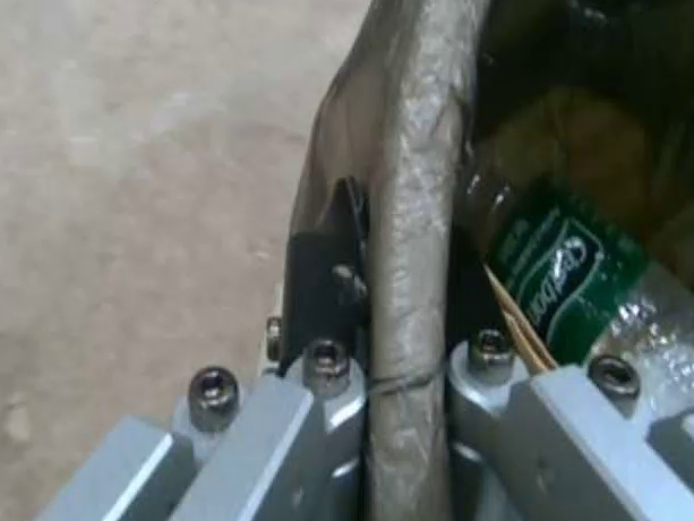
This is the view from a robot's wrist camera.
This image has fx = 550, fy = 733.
Question: Measure how far the surface at (154, 275) and the surface at (108, 346) are from each other. [centimetres] Reply in plain English.
Answer: Looks like 5.6 cm.

Question: Is the surface at (11, 411) more than 100 cm from where the picture was taken? Reply YES or NO.
Answer: NO

Question: What's the camera depth reading for the surface at (189, 74), in centimetres? Reply in plain English.
Answer: The depth is 55.1 cm.

Question: Depth to the surface at (297, 3), please. [centimetres] Reply in plain English.
Answer: It's about 60.4 cm away.

Question: I'm checking: the surface at (108, 346) further than 30 cm from the camera? Reply YES or NO.
Answer: YES

Question: The surface at (251, 30) — depth, in centimetres? Reply in plain English.
Answer: It's 58.2 cm away.

Question: Give me the direct distance from the surface at (302, 108) to the surface at (189, 74). [centimetres] Reply in plain English.
Answer: Straight line: 12.2 cm.

